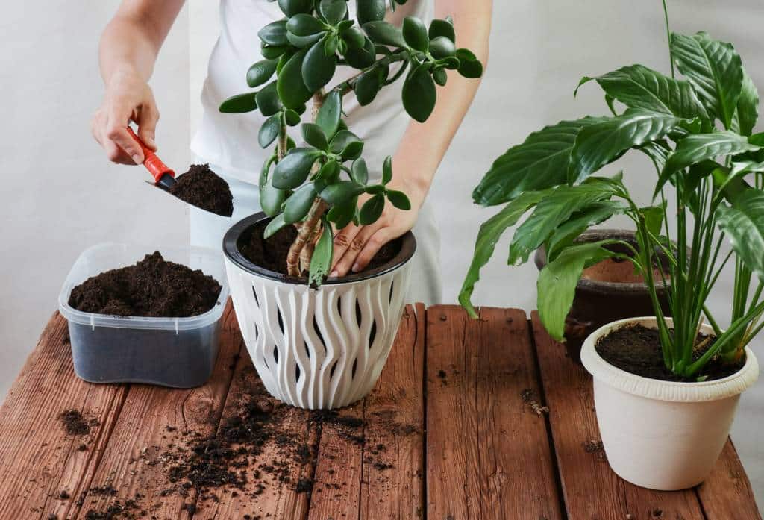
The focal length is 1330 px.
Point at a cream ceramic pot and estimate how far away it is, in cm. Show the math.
Pixel: (662, 417)
Edges: (581, 362), (722, 446)
Apparent span = √((722 − 581)² + (446 − 362)²) = 164 px
Physical span ≈ 17.3 cm
Depth = focal length × physical span ÷ apparent span = 1330 × 17.3 ÷ 164 = 140.3 cm
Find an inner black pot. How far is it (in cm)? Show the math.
Pixel: (261, 221)
Edges: (223, 246), (406, 261)
Apparent span = √((406 − 223)² + (261 − 246)²) = 184 px
Physical span ≈ 21.0 cm
Depth = focal length × physical span ÷ apparent span = 1330 × 21.0 ÷ 184 = 151.8 cm
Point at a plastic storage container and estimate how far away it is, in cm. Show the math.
Pixel: (144, 335)
Edges: (61, 312), (218, 335)
Apparent span = √((218 − 61)² + (335 − 312)²) = 159 px
Physical span ≈ 18.7 cm
Depth = focal length × physical span ÷ apparent span = 1330 × 18.7 ÷ 159 = 156.4 cm
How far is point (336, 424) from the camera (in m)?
1.520
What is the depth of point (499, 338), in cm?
170.4
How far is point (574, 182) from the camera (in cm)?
133.4
